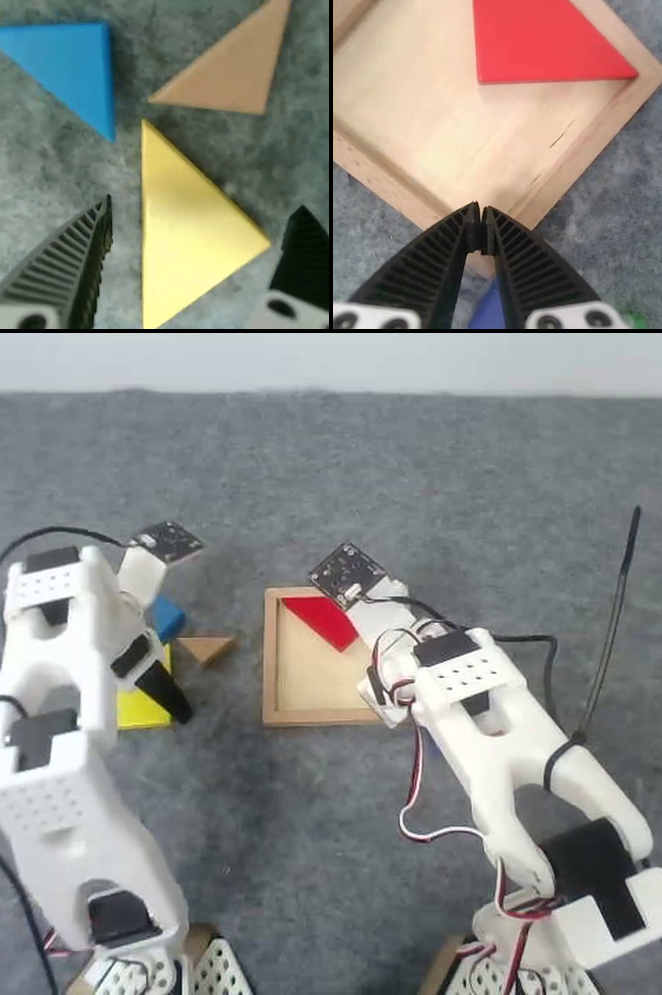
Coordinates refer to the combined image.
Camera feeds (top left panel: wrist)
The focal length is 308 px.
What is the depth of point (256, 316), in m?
0.07
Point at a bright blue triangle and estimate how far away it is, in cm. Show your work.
Position in the image: (67, 64)
Opposite edges: (43, 87), (97, 22)
Span in pixels = sqrt((97 - 43)**2 + (87 - 22)**2) = 85 px
Actual span ~ 2.9 cm
Depth = focal length * actual span / span in pixels = 308 * 2.9 / 85 = 10.5 cm
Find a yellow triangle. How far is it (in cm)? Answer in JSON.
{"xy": [188, 233], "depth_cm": 13.5}
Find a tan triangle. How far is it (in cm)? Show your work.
Position in the image: (228, 76)
Opposite edges: (214, 45), (265, 106)
Span in pixels = sqrt((265 - 214)**2 + (106 - 45)**2) = 80 px
Actual span ~ 3.0 cm
Depth = focal length * actual span / span in pixels = 308 * 3.0 / 80 = 11.6 cm
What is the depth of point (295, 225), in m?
0.10
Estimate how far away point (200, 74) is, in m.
0.11
